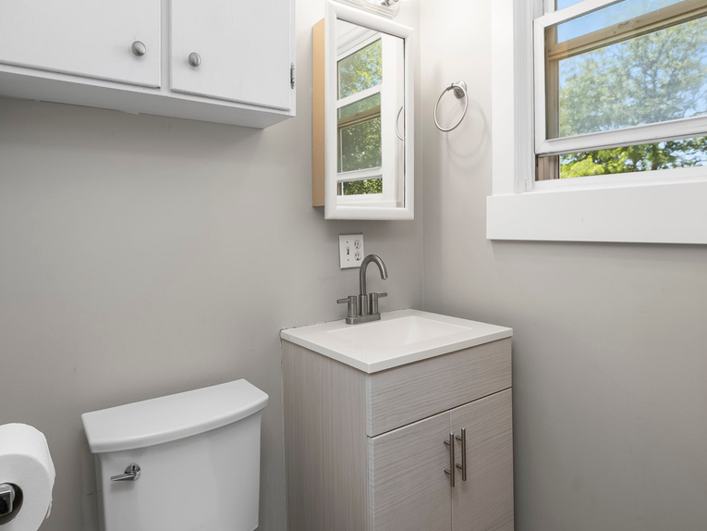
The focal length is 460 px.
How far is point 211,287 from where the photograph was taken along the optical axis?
4.53 feet

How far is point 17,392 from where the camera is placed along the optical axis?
1098mm

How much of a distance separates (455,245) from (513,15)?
2.63 ft

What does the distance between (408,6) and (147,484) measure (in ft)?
6.04

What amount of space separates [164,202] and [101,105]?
11.6 inches

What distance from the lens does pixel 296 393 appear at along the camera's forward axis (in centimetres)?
147

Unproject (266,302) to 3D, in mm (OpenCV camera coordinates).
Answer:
(-288, 117, 1501)

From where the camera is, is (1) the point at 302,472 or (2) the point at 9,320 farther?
(1) the point at 302,472

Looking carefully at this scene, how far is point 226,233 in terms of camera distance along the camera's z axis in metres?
1.40

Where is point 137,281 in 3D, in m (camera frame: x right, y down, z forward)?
(-0.60, 0.04, 1.25)

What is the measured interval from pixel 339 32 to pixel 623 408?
1.42 m

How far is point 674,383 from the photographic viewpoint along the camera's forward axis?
4.19 ft

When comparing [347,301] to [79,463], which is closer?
[79,463]

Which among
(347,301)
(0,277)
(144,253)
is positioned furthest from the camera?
(347,301)

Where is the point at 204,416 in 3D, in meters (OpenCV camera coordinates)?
(-0.37, 0.37, 1.14)

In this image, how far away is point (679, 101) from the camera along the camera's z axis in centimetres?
127

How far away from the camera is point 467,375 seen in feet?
4.53

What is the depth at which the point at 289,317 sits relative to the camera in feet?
5.11

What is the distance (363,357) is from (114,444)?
0.61m

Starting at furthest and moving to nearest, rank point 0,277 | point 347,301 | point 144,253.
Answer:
point 347,301
point 144,253
point 0,277

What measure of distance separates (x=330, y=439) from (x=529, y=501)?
76 centimetres

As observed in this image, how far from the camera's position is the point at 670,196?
1212 millimetres

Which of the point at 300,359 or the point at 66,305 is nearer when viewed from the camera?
the point at 66,305
